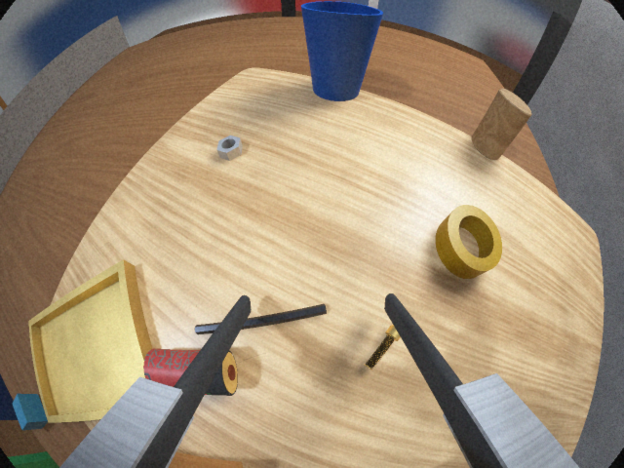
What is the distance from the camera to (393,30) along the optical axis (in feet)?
1.216

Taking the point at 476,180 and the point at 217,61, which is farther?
the point at 217,61

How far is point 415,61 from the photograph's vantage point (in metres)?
0.286

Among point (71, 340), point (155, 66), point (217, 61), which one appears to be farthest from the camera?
point (155, 66)

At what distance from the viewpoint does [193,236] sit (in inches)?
6.03

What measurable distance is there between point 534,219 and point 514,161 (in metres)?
0.080

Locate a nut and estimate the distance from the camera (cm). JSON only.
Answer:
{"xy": [228, 143], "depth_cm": 18.5}

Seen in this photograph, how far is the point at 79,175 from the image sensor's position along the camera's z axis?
7.41 inches

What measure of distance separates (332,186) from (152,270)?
14.7cm

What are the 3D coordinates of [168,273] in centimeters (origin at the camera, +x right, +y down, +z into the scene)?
(-10.0, 2.7, 14.1)

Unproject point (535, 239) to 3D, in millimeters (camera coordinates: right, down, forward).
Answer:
(214, 5, 153)

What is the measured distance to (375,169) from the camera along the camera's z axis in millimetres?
179

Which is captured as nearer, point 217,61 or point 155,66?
point 217,61

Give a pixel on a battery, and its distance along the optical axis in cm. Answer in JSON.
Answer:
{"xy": [176, 363], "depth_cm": 9.6}

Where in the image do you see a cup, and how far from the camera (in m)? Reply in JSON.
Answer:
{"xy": [339, 46], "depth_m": 0.156}

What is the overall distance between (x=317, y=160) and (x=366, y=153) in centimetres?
4.2

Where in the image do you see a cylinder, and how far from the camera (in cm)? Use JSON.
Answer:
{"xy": [500, 124], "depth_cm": 15.5}

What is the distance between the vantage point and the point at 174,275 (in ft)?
0.462

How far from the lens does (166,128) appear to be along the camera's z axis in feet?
0.686

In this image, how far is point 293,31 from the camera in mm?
338

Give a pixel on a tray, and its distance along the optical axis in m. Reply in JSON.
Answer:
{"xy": [91, 346], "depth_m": 0.110}

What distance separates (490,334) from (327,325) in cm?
11.9

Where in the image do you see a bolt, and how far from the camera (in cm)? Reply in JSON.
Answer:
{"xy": [383, 346], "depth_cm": 11.7}
